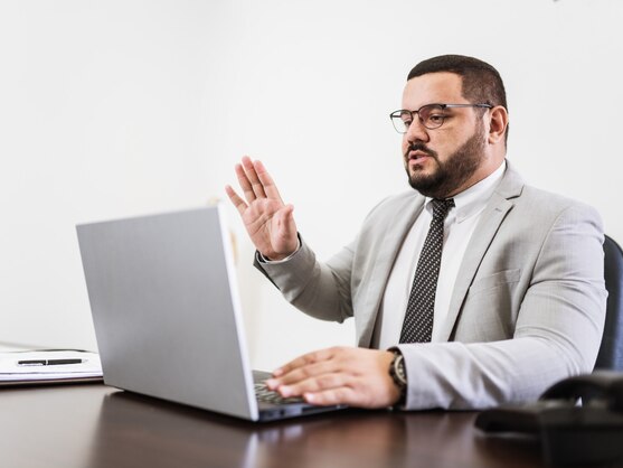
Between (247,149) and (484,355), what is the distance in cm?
279

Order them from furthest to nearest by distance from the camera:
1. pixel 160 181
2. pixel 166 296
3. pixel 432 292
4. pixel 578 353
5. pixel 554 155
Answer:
pixel 160 181
pixel 554 155
pixel 432 292
pixel 578 353
pixel 166 296

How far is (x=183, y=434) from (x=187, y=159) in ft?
10.4

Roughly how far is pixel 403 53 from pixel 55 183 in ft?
5.48

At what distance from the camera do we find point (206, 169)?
3.98m

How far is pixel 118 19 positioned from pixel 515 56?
80.9 inches

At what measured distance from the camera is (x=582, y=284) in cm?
140

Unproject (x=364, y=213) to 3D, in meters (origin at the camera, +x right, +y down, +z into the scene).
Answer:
(0.22, -0.09, 3.08)

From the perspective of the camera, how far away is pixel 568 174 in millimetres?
2335

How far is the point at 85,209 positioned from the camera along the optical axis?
3.48 m

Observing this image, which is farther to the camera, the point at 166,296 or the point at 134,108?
the point at 134,108

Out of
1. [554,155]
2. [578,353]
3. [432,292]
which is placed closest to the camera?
[578,353]

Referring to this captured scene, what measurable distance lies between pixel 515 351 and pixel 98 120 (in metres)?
2.86

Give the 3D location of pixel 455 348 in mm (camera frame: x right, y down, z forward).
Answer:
(213, 169, 1086)

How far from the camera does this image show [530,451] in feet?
2.68

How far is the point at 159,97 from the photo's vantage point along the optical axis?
3.81 meters

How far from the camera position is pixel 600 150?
225cm

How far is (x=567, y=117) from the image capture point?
2.34 meters

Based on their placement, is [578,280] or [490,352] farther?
[578,280]

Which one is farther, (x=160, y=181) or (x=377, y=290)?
(x=160, y=181)

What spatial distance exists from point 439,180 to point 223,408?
1.04 meters

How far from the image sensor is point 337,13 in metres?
3.28

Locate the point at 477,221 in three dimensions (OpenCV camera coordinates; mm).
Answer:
(406, -32, 1808)
